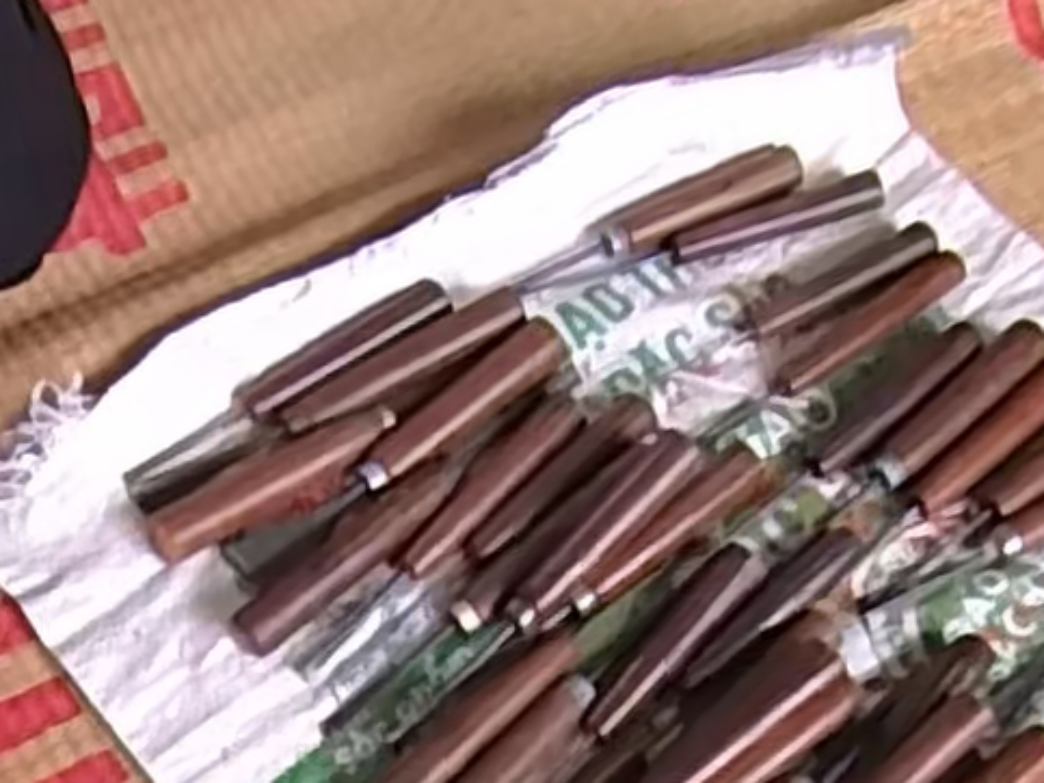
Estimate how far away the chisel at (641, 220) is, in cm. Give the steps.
Edges: (517, 285), (799, 157)
Actual size ≈ 14.7 cm
Size in pixels = √((799 - 517)² + (285 - 157)²) = 310 px
Focal length ≈ 1510 px
Depth = focal length × actual size / size in pixels = 1510 × 14.7 / 310 = 71.6 cm
